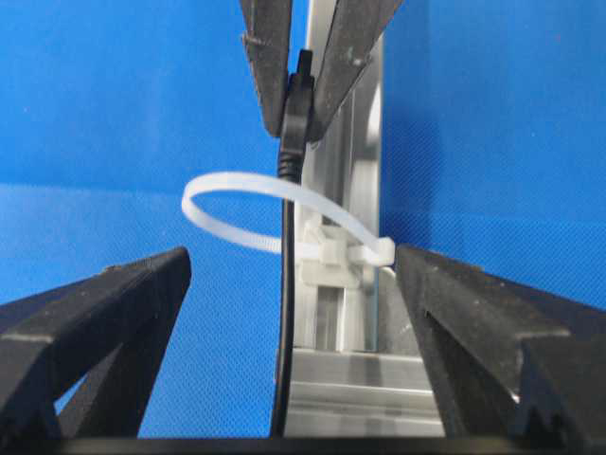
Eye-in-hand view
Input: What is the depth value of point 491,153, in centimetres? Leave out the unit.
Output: 24.4
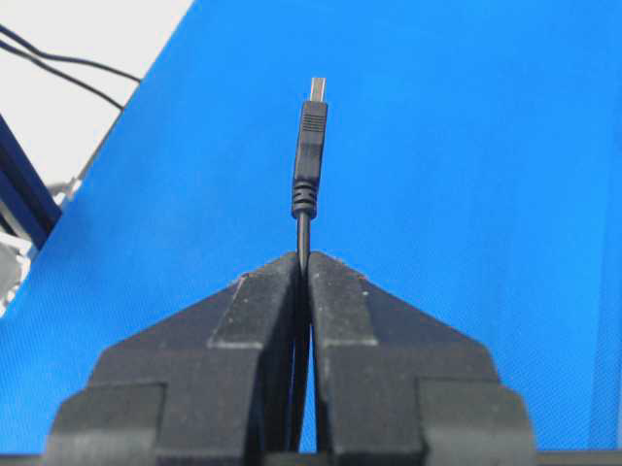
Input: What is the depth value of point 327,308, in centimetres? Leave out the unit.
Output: 10.1
